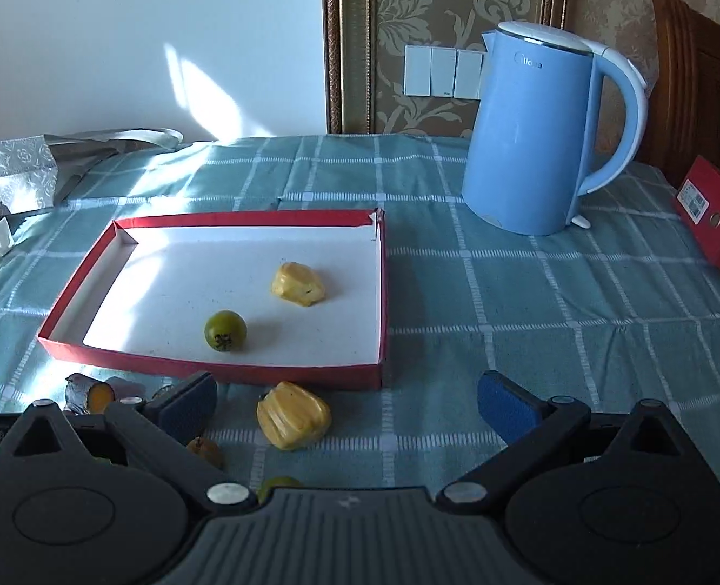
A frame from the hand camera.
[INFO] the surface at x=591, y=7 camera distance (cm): 52.2
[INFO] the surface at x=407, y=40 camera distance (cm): 56.2
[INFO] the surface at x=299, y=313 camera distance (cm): 35.4
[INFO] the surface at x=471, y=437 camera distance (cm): 27.6
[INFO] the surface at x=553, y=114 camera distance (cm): 35.3
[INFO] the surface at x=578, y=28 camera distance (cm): 54.7
